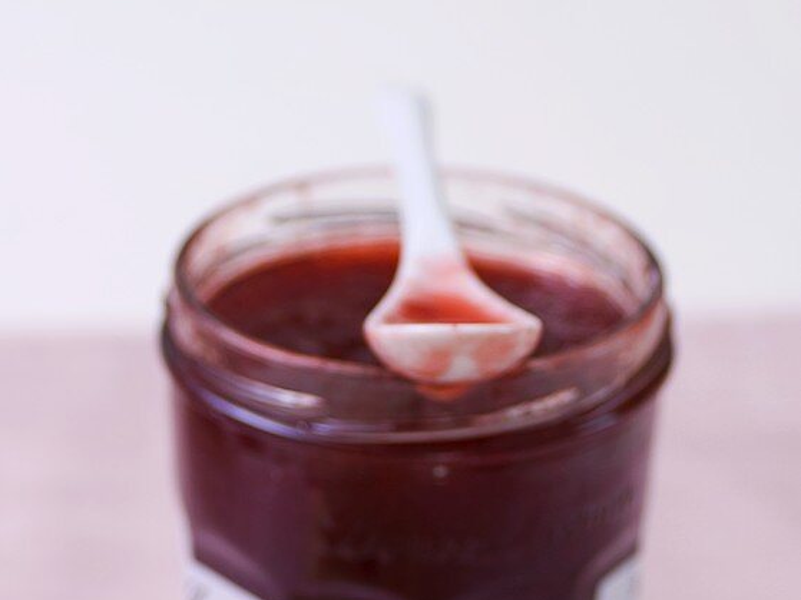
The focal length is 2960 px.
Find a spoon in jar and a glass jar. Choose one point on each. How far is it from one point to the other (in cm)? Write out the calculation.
Spoon in jar: at (437, 278), depth ≈ 45.9 cm
Glass jar: at (434, 511), depth ≈ 44.1 cm
Gap across the image ≈ 3.8 cm
Depth gap = 45.9 − 44.1 = 1.8 cm
Total distance = √(gap across the image² + depth gap²) = √(3.8² + 1.8²) = 4.2 cm
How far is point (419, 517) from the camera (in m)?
0.442
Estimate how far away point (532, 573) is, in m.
0.452
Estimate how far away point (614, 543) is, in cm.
46.5
